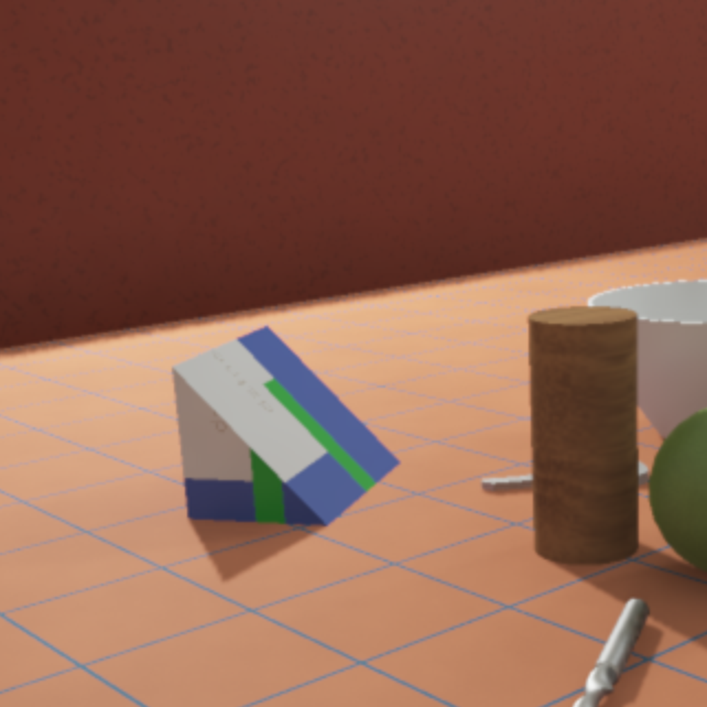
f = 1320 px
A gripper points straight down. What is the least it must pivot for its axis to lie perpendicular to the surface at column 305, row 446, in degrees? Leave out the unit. 46
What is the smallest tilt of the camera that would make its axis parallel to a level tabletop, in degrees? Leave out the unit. 11
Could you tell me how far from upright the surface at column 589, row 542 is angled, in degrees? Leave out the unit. 0
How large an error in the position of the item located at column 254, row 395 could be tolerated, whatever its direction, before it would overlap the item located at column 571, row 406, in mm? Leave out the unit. 62
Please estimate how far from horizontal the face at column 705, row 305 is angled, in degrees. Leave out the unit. 71
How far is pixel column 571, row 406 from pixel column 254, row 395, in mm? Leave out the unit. 116
